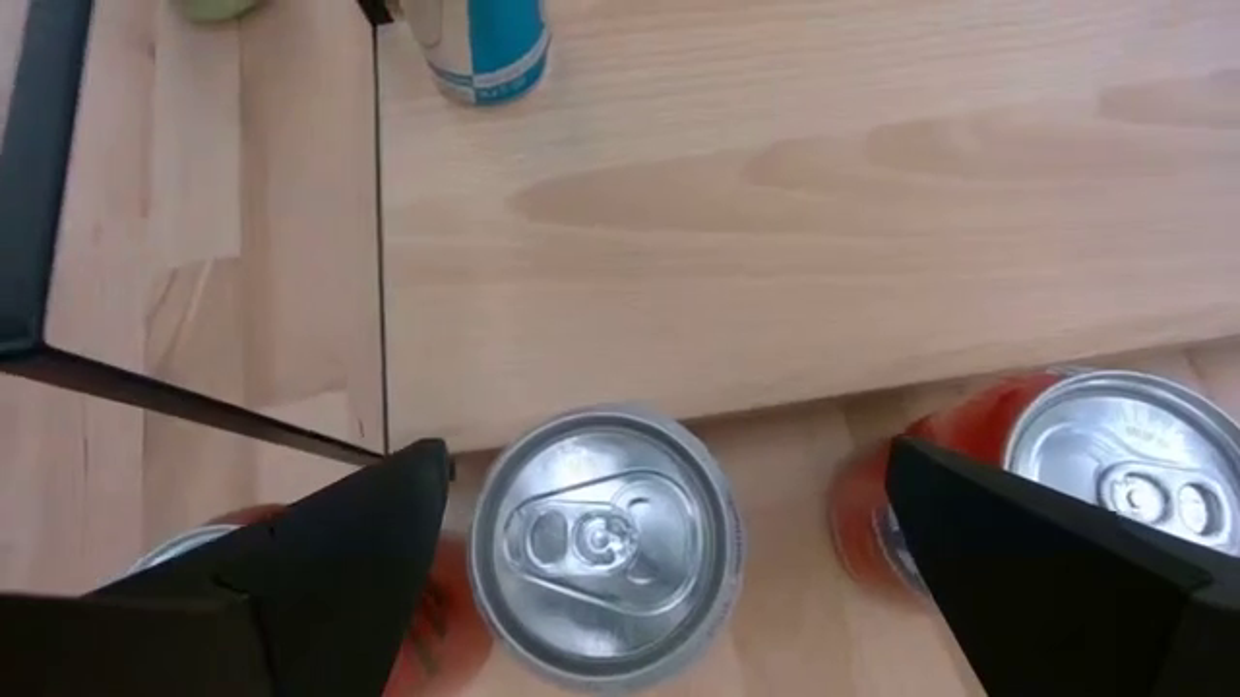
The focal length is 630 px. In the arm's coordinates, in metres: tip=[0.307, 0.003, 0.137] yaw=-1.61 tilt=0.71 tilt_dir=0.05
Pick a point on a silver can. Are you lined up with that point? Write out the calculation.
Silver can: pixel (603, 543)
Where the gripper would land if lowered straight down: (673, 482)
Error right in the picture ~ -0.016 m
Error up in the picture ~ -0.013 m
Picture right, in the arm's axes = (cos(yaw), sin(yaw)) = (cos(-1.61), sin(-1.61)) = (-0.039, -0.999)
Picture up, in the arm's axes = (-sin(yaw), cos(yaw)) = (0.999, -0.039)
Move = error right * picture right + error up * picture up = -0.016 * (-0.039, -0.999) + (-0.013) * (0.999, -0.039) = (-0.012, 0.016) m
New position = tip + move = (0.307, 0.003) + (-0.012, 0.016) = (0.295, 0.019) m
Distance to move = sqrt((-0.012)**2 + 0.016**2) = 0.02000 m
Lined up (within 0.02 m)? 0.02000 >= 0.02, so no
